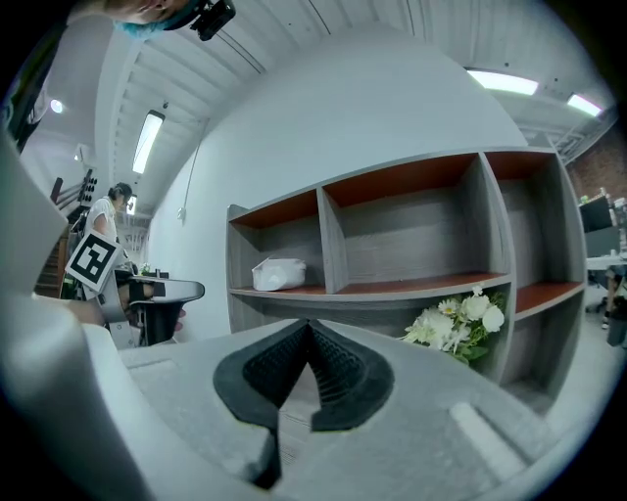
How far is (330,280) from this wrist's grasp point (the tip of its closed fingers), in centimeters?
14.9

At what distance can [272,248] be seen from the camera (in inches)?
19.04

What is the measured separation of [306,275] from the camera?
16.52 inches

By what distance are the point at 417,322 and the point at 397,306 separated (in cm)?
11.1

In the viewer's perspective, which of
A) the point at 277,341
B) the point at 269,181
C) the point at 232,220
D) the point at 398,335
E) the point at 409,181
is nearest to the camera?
the point at 277,341

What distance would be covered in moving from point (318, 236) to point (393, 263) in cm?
20.6

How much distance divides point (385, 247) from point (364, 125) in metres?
0.38

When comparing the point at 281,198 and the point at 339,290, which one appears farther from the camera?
the point at 281,198

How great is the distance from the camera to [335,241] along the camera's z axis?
298mm

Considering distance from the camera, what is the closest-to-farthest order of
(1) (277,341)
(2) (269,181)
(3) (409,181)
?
1. (1) (277,341)
2. (3) (409,181)
3. (2) (269,181)

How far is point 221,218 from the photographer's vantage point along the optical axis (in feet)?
2.16

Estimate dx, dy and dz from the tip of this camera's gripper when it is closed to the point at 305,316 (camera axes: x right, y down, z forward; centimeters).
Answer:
(-1.6, 14.4, 30.3)

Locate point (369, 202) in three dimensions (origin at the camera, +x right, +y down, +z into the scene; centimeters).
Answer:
(14.3, -11.9, 35.1)

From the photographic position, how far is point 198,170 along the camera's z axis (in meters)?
0.94

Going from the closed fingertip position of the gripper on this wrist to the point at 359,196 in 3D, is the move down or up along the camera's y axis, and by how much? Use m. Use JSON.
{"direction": "up", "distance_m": 0.175}

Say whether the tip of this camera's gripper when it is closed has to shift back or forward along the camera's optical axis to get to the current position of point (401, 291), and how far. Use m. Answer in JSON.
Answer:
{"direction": "forward", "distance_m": 0.096}

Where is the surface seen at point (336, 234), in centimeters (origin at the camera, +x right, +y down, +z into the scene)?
(5.0, -3.2, 31.2)

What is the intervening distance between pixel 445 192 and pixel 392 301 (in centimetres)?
28.7

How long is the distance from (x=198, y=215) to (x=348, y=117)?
3.262ft

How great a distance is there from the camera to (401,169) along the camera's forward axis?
0.719 ft

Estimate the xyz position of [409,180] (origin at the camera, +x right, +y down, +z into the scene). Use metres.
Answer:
(0.194, -0.138, 0.250)

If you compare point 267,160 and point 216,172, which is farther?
point 216,172

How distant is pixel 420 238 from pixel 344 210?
0.653 ft

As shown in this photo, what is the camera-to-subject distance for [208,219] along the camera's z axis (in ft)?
2.41

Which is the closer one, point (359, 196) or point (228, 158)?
point (359, 196)

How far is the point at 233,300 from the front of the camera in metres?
0.39

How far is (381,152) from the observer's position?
33.9 cm
